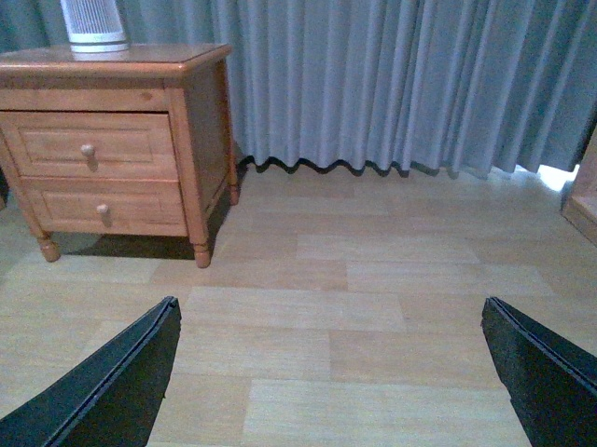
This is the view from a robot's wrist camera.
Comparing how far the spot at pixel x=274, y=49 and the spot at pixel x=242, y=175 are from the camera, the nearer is the spot at pixel x=274, y=49.
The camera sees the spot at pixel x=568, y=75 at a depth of 1.130 m.
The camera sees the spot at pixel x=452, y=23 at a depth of 1.094 m.
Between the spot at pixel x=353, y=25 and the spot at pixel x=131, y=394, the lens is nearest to the spot at pixel x=131, y=394.
